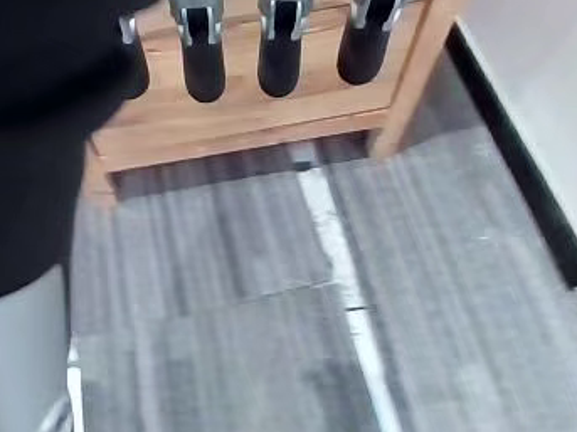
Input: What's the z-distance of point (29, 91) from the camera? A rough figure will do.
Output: 5 centimeters.
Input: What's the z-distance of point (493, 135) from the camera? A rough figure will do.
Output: 77 centimeters.
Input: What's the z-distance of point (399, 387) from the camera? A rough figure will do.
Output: 62 centimeters.
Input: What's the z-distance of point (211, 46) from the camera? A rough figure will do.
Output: 15 centimeters.
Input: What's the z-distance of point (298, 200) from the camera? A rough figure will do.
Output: 72 centimeters.
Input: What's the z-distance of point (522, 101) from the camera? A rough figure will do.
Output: 71 centimeters.
